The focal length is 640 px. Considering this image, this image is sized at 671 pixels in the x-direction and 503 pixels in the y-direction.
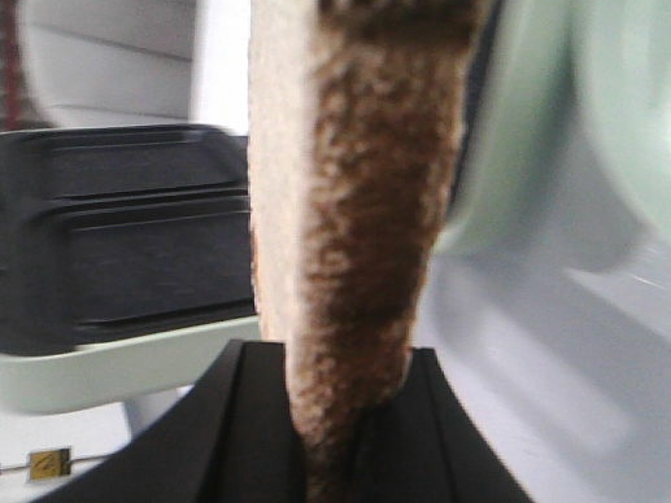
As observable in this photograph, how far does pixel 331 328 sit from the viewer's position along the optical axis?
0.083 meters

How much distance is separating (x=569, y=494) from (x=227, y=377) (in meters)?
0.256

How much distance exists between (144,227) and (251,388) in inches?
9.44

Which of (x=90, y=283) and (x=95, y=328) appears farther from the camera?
(x=90, y=283)

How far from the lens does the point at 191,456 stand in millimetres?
81

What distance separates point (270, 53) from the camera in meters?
0.101

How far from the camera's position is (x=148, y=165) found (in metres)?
0.392

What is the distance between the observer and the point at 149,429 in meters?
0.087

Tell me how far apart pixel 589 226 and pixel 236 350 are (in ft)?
0.751

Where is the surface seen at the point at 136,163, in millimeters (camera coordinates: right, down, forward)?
(-122, -54, 393)

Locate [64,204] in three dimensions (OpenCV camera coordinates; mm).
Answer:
(-140, -24, 332)

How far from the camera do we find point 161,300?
0.859ft

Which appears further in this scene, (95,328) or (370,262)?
(95,328)

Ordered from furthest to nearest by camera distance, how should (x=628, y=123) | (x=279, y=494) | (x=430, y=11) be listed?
(x=628, y=123) → (x=279, y=494) → (x=430, y=11)

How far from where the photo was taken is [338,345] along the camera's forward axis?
8.5cm

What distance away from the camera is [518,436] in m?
0.332

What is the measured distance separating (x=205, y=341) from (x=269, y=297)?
11.0 cm

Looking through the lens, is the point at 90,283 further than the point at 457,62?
Yes

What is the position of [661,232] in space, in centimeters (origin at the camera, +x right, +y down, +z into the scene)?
(12.2, -0.7, 24.3)

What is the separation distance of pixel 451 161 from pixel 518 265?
274 mm

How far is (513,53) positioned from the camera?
0.251 meters

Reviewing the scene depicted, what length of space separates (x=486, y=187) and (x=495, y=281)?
0.295 ft

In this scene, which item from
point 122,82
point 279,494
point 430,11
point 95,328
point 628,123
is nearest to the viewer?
point 430,11
